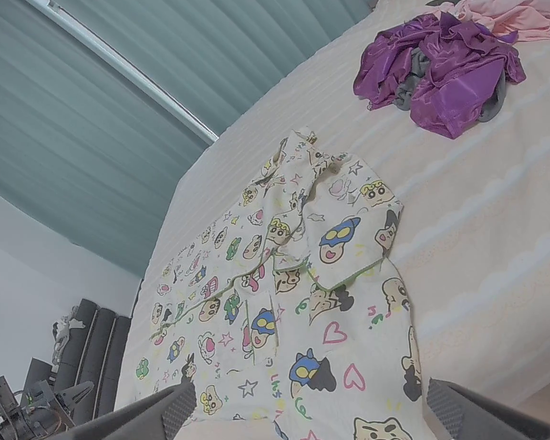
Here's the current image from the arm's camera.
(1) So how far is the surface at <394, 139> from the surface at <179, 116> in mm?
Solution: 1623mm
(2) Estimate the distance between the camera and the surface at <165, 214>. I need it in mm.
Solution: 2130mm
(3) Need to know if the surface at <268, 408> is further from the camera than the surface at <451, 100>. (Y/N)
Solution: N
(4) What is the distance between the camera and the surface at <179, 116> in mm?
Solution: 1606mm
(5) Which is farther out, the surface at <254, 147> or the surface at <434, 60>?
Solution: the surface at <254, 147>
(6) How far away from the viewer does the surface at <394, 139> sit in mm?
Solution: 334mm
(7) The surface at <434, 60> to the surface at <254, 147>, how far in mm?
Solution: 589mm
